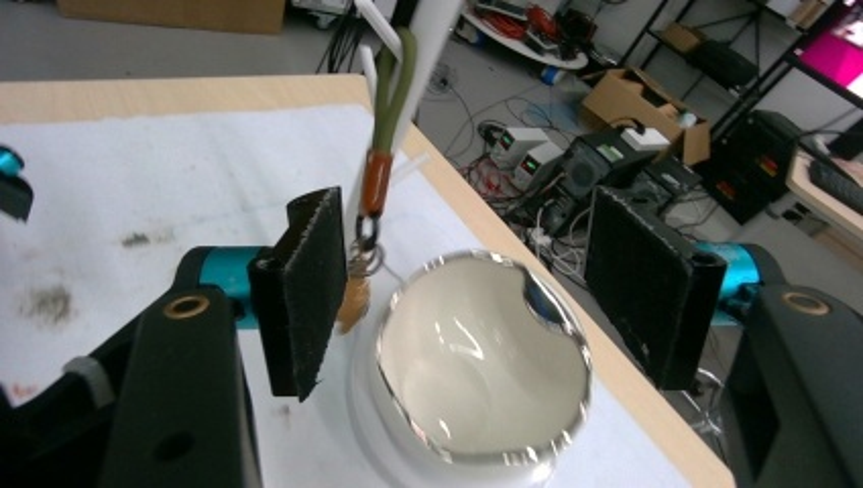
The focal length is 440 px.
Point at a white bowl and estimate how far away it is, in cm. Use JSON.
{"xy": [483, 356], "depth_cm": 32.5}
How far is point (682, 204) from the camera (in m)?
2.137
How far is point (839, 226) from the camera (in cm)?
100.6
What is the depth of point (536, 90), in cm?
244.1
